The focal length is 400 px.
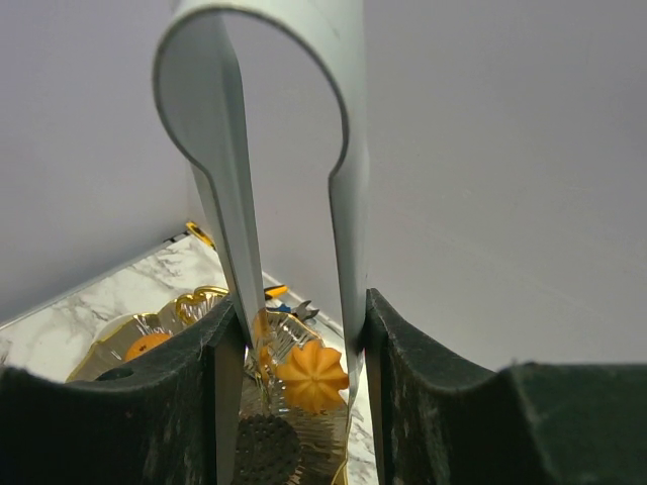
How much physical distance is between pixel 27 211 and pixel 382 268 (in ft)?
1.580

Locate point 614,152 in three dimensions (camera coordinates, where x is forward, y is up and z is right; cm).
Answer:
(31.5, 7.5, 23.1)

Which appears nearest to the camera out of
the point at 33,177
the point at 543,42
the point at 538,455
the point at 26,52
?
the point at 538,455

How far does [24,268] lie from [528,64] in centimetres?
66.9

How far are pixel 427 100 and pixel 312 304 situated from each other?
0.368 meters

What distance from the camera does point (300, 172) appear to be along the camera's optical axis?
0.547m

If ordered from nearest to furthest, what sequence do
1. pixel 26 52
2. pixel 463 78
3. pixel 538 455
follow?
1. pixel 538 455
2. pixel 463 78
3. pixel 26 52

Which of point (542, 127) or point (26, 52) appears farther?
point (26, 52)

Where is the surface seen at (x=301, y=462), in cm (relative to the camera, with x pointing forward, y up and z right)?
(23.4, -12.9, -1.5)

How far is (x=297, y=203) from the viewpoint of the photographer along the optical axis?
57.6 cm

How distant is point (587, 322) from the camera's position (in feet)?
1.267

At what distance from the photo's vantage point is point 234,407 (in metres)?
0.116

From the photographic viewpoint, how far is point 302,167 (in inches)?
21.29

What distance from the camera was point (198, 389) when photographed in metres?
0.087

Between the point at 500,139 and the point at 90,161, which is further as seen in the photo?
the point at 90,161

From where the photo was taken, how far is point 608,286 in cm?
36.1

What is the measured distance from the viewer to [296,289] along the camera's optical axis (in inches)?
25.84

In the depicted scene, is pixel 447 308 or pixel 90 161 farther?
pixel 90 161

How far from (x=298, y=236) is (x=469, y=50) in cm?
34.4

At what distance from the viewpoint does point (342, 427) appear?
0.245 metres

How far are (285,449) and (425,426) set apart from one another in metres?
0.202

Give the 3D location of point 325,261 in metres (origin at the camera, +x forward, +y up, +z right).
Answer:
(0.588, -0.023, -0.002)

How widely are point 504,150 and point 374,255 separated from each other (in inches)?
8.42
